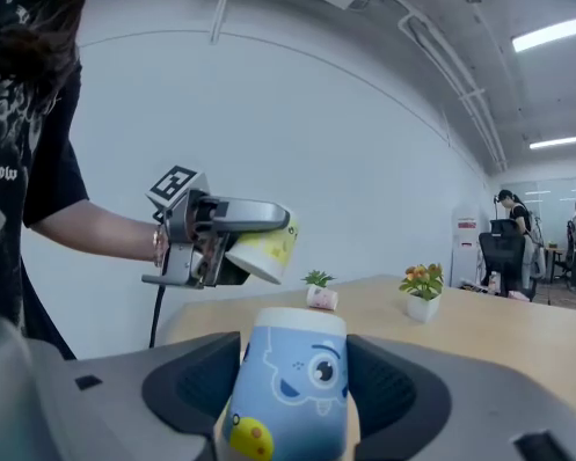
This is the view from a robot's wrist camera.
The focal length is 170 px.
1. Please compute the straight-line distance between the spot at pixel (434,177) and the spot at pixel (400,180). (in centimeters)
Around 66.1 cm, point to point.
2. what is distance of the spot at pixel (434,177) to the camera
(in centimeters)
I'd estimate 136.2 cm.
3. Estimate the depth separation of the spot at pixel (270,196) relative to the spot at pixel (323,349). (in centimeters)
67.1 cm.
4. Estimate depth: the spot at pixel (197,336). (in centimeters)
It's about 33.5 cm away.
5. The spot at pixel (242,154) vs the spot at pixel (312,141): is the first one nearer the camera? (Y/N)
Y
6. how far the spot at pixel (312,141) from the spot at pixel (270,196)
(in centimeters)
37.6 cm
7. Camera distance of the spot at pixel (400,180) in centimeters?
Somewhere near 111.3 cm.
